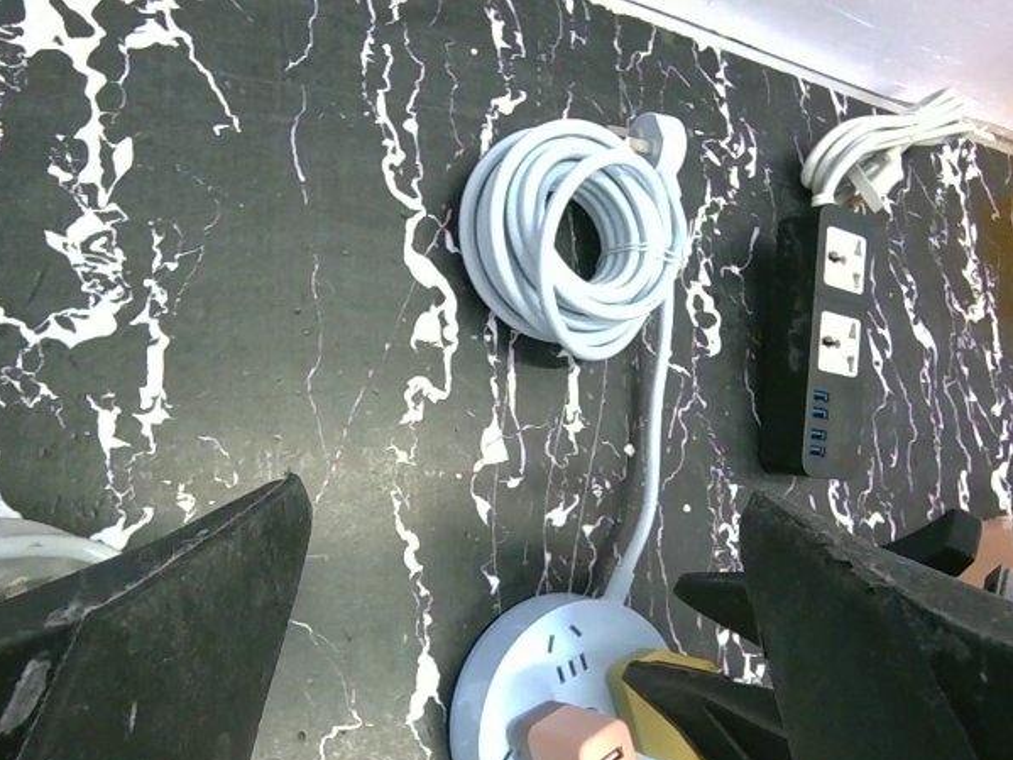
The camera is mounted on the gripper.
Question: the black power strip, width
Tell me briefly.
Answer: I'd put it at 60 mm.

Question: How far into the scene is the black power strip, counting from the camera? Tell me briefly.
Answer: The camera is 412 mm from the black power strip.

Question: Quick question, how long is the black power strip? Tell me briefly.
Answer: Roughly 155 mm at its longest.

